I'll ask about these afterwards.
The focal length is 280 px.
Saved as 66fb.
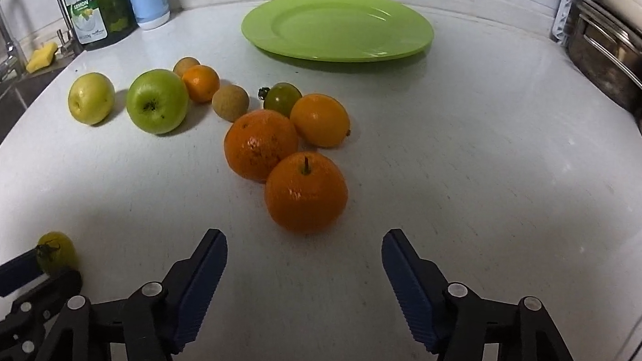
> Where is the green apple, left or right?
left
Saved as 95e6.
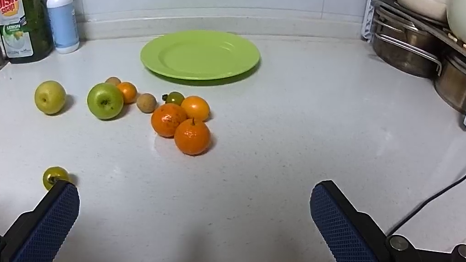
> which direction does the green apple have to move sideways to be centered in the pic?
right
